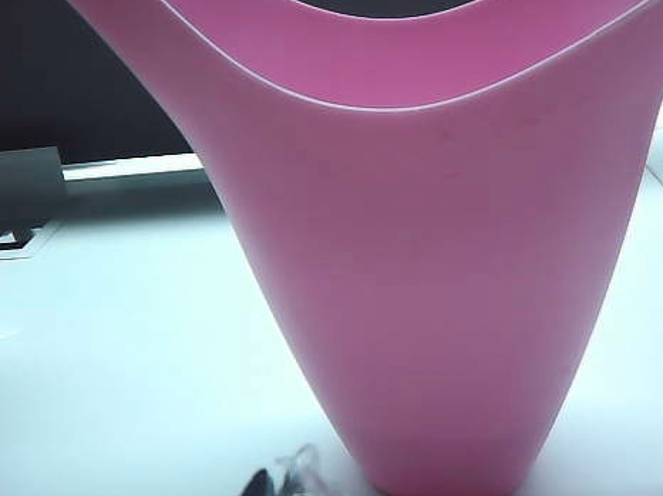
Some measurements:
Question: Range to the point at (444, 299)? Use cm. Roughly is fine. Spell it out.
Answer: Nineteen centimetres

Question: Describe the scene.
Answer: A large, smooth pink container with a wavy, flared rim stands on a bright white surface and fills much of the view. Behind it is a dark background, and part of a black-and-white pattern shows at the left edge. Something small, blurry, partly dark and partly clear is at the bottom.

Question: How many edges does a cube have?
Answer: A cube has 12 edges.

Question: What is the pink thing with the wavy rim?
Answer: A vase or pitcher-like container

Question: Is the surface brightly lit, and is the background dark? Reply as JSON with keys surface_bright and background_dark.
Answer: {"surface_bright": true, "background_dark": true}

